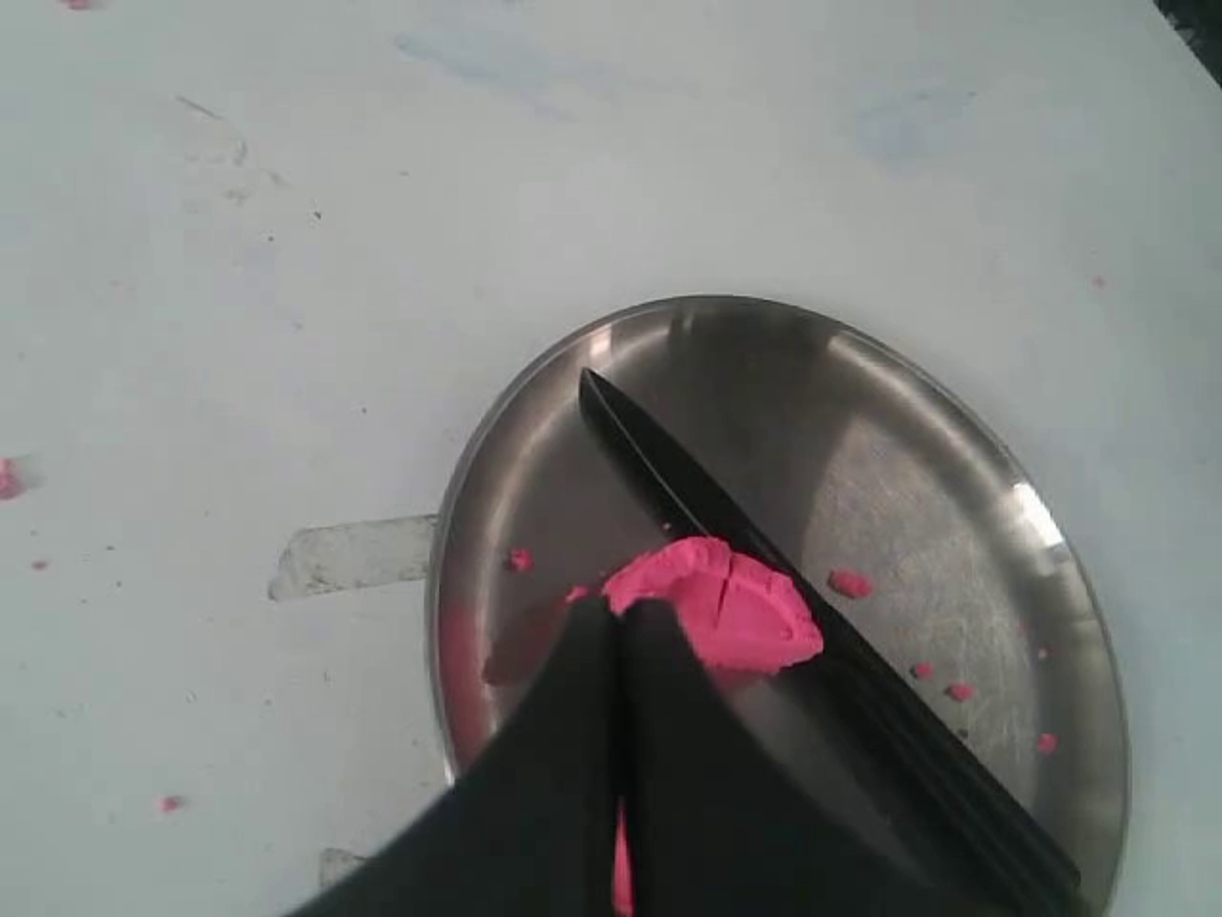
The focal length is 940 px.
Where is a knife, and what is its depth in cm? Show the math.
Pixel: (1028, 874)
Edge pixels: (802, 672), (852, 627)
Size in pixels = sqrt((852 - 802)^2 + (672 - 627)^2) = 67 px
Physical size: about 2.3 cm
Distance from the camera = focal length * physical size / size in pixels = 940 * 2.3 / 67 = 32.3 cm
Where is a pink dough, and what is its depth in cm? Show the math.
Pixel: (745, 619)
Edge pixels: (638, 557), (807, 657)
Size in pixels = sqrt((807 - 638)^2 + (657 - 557)^2) = 196 px
Physical size: about 6.3 cm
Distance from the camera = focal length * physical size / size in pixels = 940 * 6.3 / 196 = 30.2 cm
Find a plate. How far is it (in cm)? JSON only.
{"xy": [854, 459], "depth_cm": 37.1}
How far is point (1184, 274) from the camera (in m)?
0.523
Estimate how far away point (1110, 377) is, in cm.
45.7
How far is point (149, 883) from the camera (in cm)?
23.1
